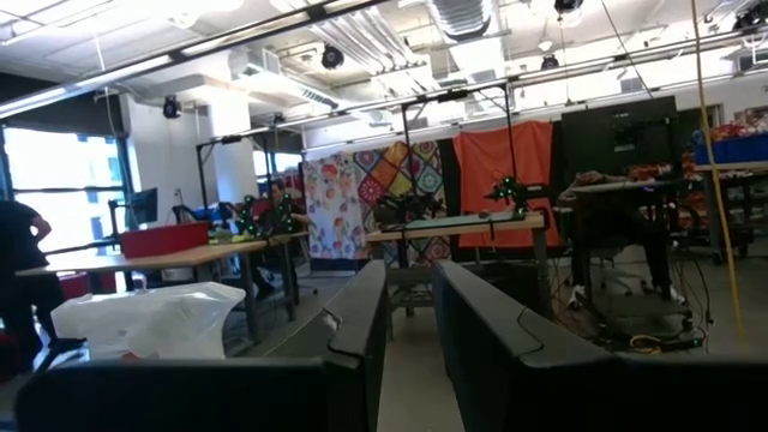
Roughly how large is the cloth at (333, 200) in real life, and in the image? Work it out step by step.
Actual size ≈ 136.7 cm
Edge pixels: (330, 157), (339, 258)
Size in the image = √((339 − 330)² + (258 − 157)²) = 101 px
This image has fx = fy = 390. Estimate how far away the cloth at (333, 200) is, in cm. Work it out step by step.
Depth = focal length × actual size / size in the image = 390 × 136.7 / 101 = 527.9 cm
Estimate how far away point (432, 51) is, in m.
4.83
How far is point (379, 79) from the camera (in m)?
5.42
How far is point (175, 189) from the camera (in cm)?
517.7
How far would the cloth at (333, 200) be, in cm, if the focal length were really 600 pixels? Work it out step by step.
Depth = focal length × actual size / size in the image = 600 × 136.7 / 101 = 812.1 cm
